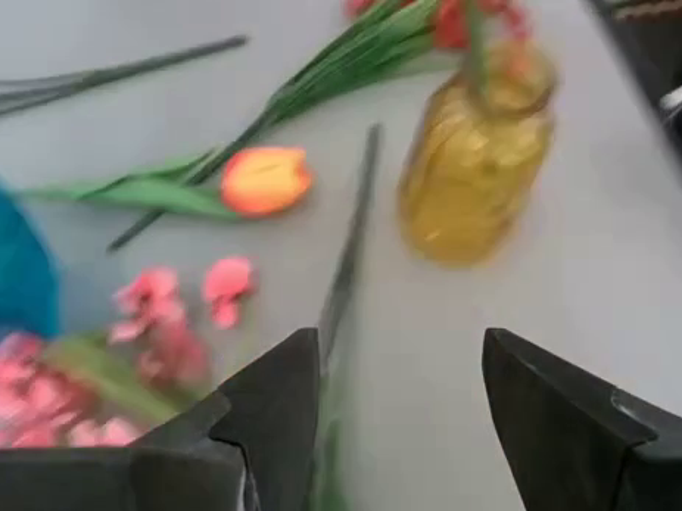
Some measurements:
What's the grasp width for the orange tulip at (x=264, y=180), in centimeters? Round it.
5 cm
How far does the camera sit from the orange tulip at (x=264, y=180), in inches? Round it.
10 in
